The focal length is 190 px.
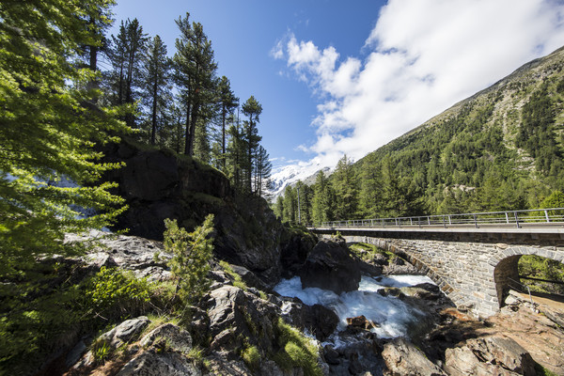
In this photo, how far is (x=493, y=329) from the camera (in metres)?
11.8

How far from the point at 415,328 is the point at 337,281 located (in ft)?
24.4

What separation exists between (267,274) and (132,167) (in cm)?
1631

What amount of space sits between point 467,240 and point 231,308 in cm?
1683

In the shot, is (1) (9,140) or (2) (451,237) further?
(2) (451,237)

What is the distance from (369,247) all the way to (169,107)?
128 ft

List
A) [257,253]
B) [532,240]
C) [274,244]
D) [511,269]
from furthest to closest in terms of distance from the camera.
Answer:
1. [274,244]
2. [257,253]
3. [511,269]
4. [532,240]

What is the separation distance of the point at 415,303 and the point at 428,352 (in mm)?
7729

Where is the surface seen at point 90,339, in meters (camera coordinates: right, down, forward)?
(-3.59, 2.85, 3.62)

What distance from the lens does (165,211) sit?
14656 mm

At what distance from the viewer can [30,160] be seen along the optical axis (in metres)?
3.12

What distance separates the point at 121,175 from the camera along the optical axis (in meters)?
14.0

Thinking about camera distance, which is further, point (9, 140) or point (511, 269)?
point (511, 269)

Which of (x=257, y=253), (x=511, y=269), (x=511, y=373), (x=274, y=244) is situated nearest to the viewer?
(x=511, y=373)

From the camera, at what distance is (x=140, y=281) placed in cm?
488

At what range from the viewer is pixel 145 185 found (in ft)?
47.9

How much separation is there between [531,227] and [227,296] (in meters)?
17.5

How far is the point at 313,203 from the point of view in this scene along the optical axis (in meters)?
56.8

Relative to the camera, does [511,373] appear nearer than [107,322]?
No

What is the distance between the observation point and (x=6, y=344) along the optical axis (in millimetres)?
2471

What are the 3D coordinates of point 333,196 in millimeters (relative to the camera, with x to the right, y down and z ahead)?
(12256, 2136, 46062)

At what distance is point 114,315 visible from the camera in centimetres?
424

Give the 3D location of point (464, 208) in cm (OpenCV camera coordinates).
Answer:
(4484, 496, 4722)
